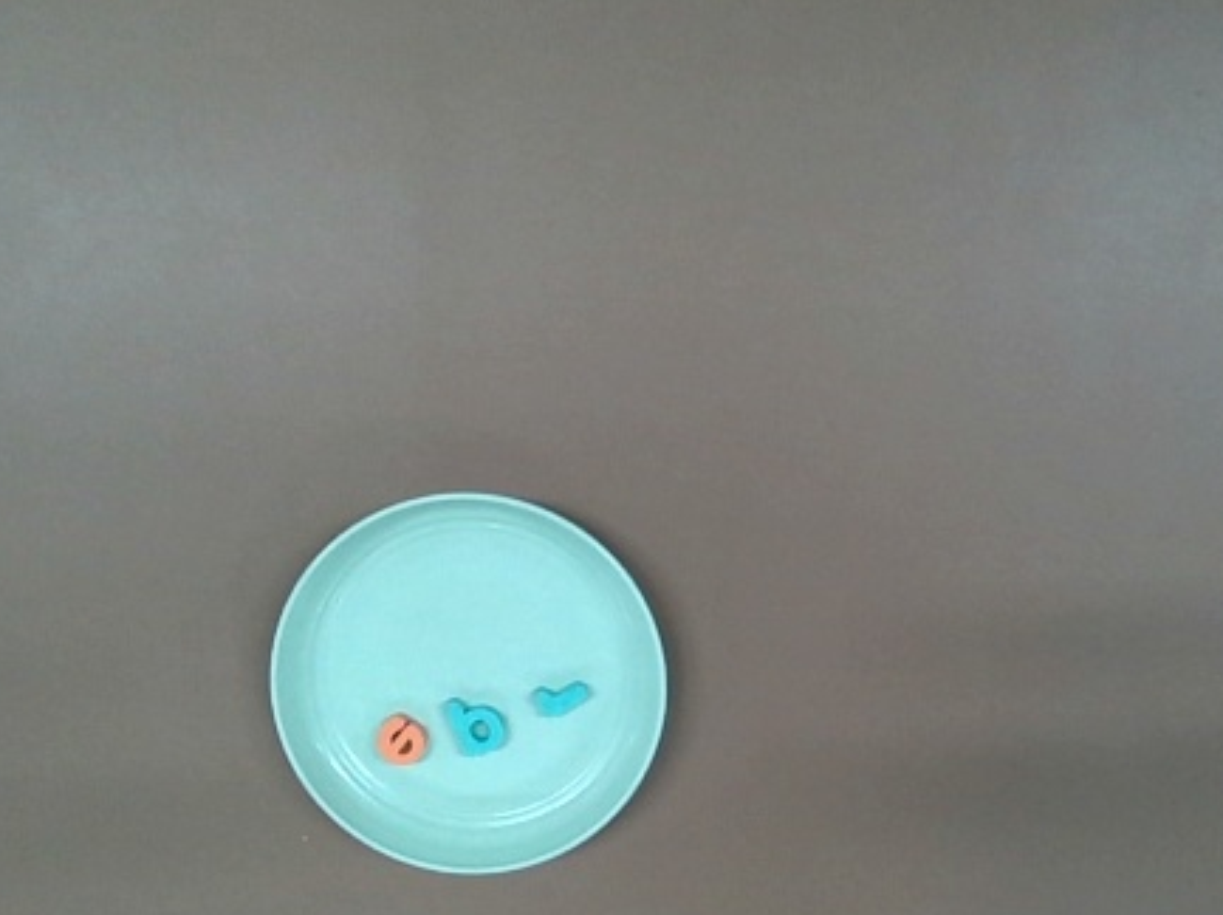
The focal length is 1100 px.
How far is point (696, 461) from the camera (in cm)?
55.2
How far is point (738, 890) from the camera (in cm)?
59.5
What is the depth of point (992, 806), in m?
0.585
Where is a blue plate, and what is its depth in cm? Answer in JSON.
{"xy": [467, 670], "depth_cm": 56.8}
